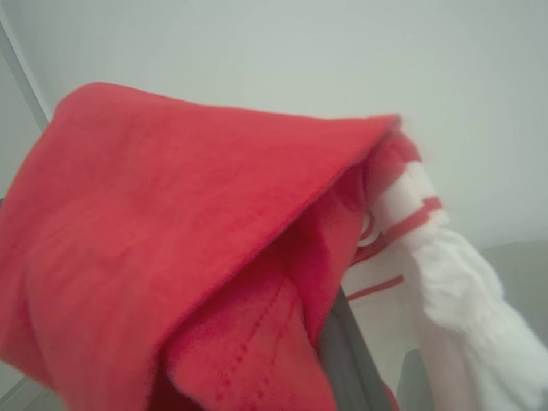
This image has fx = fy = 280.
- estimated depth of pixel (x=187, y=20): 55.6 cm
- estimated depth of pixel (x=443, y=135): 48.0 cm
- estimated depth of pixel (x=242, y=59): 55.2 cm
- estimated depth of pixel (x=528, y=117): 42.2 cm
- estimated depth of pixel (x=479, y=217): 51.4 cm
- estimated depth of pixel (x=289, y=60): 52.3 cm
